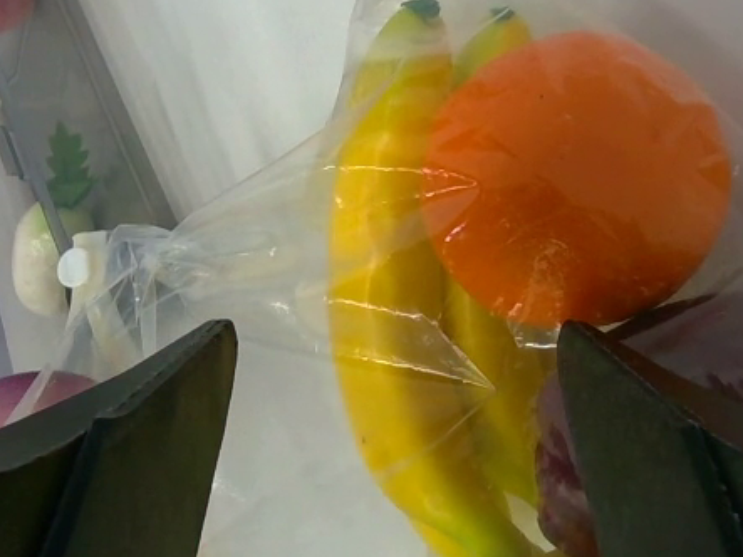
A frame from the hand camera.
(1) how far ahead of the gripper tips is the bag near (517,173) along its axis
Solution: Roughly 2.9 centimetres.
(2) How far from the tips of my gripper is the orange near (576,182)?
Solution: 5.3 centimetres, roughly.
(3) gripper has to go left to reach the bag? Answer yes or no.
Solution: No
